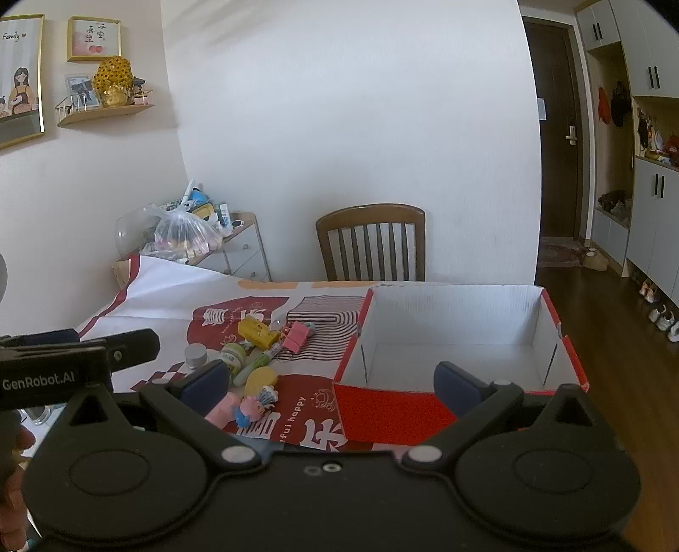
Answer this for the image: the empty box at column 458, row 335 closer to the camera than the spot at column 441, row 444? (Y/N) N
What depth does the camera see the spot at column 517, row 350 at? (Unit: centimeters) Approx. 44.5 cm
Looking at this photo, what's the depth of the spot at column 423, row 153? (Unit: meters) Approx. 1.132 m
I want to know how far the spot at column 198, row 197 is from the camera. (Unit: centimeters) Approx. 132.7 cm
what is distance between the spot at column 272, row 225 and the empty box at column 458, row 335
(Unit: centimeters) Approx. 114.3 cm
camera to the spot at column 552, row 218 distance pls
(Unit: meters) Approx. 2.369 m
